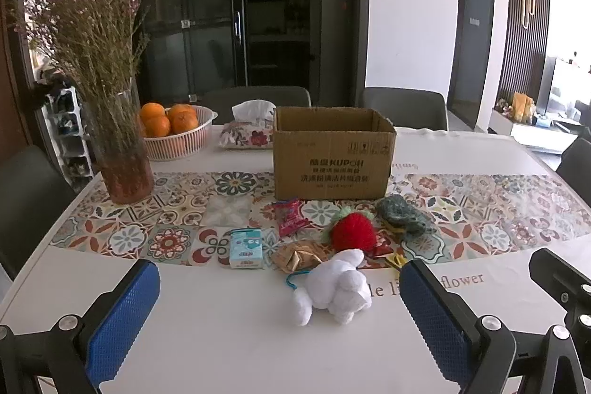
In the real world, how wide is the open cardboard box? A rough figure will do. Reply in plain English. About 23 centimetres.
Which is at a greater distance from the camera, the red woolly ball or the white plush toy? Reply in plain English. The red woolly ball lies farther out.
Could you estimate how far the table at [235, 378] is from the camera? A rough figure will do. Reply in plain English. I'd say 30 centimetres.
The tissue pack less wide than 10 centimetres? Yes or no? yes
Between the pink packet and the gold wrapper, which is further from where the shot was taken? Reply in plain English. The pink packet is more distant.
